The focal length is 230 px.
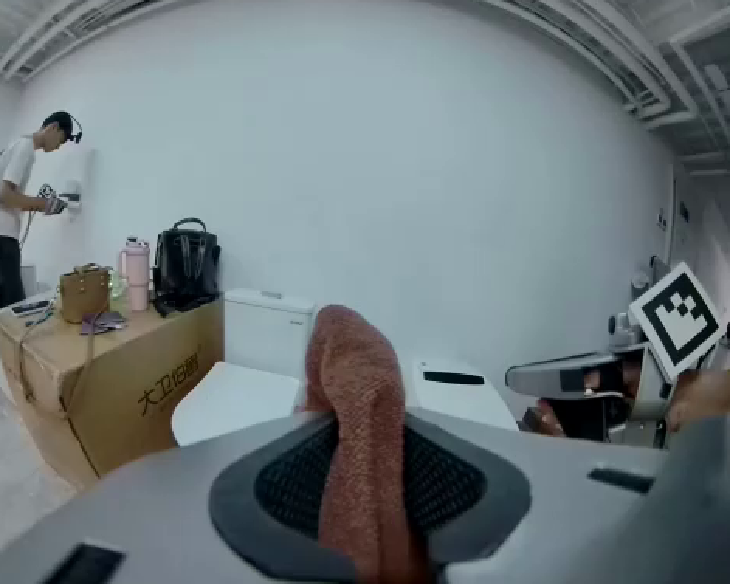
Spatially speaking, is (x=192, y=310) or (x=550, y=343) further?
(x=550, y=343)

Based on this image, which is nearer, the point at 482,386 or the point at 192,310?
the point at 192,310

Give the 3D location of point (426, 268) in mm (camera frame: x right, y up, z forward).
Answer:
(285, 108, 1056)

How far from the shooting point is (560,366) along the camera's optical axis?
0.159 meters

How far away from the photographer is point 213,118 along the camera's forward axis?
0.875 meters

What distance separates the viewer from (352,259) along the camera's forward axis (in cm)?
104.0

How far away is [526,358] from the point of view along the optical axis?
114.9 centimetres

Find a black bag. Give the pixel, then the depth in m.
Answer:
(188, 265), 0.786 m

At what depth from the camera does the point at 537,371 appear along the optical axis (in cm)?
17.8

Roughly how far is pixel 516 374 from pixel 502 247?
1.026 m

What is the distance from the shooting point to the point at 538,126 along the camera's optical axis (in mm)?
899

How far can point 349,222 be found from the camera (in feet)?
3.310

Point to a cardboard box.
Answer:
[103, 377]

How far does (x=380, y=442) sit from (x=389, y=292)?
99.8cm

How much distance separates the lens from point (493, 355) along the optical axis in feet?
3.725

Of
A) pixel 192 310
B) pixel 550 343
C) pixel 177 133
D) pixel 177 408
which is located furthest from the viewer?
pixel 550 343

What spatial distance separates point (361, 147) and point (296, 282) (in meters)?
0.674

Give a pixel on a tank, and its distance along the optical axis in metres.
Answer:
(259, 352), 0.879 metres

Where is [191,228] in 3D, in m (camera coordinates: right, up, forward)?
(-0.802, 0.298, 0.926)

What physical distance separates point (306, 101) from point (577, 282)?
5.610 feet
